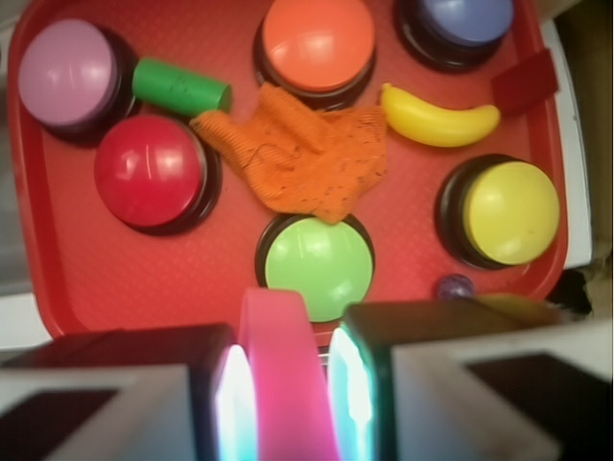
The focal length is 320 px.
dist the spot at pixel <122, 188> to the spot at pixel <526, 190>?
1: 26 cm
2: 15 cm
Answer: 1
Taking the spot at pixel <117, 80> as the closer one, how much farther is the spot at pixel <446, 100>?
1: 3 cm
2: 2 cm
Answer: 1
The spot at pixel <200, 223> vs the spot at pixel <350, 200>, which is nearer the lens?
1: the spot at pixel <350, 200>
2: the spot at pixel <200, 223>
Answer: 1
